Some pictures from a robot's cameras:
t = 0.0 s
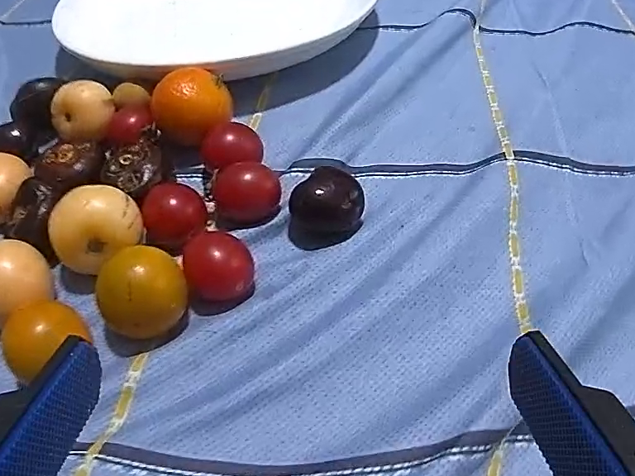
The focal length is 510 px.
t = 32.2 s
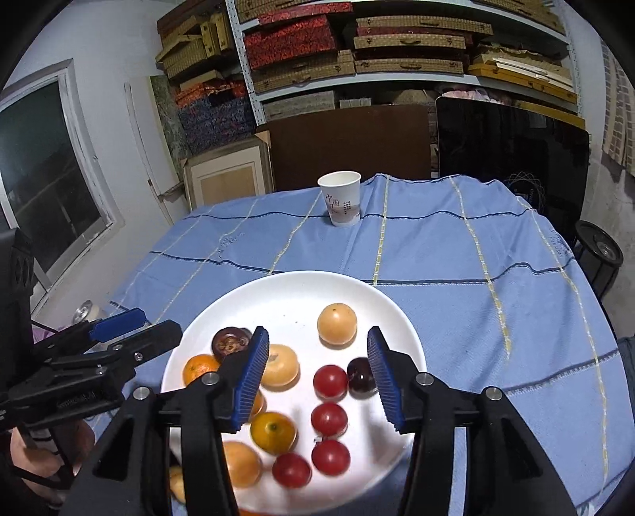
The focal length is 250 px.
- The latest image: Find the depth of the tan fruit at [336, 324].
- approx. 223 millimetres
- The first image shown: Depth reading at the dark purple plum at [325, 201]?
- approx. 224 millimetres
